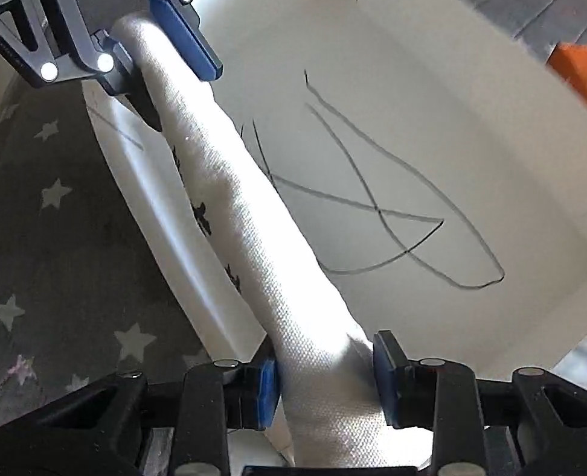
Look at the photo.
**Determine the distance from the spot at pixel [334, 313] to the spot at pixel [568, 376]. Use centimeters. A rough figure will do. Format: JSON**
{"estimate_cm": 21}

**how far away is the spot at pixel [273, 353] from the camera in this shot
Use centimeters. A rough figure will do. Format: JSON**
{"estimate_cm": 13}

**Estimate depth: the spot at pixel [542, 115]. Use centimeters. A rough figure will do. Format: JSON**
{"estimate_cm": 21}

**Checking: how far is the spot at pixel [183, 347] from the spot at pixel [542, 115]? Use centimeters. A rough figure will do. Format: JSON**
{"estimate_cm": 24}

